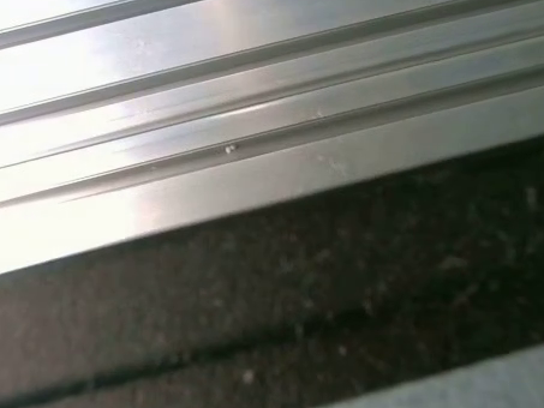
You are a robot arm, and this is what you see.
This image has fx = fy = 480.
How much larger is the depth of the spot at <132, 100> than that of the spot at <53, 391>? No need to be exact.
19 centimeters

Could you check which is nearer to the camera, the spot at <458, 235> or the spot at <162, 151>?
The spot at <458, 235>

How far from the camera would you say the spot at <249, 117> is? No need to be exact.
22 centimeters

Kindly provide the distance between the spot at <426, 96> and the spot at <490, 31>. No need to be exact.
4 centimeters

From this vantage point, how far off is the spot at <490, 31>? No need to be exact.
21 centimeters

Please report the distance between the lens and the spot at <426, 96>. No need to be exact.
21 centimeters

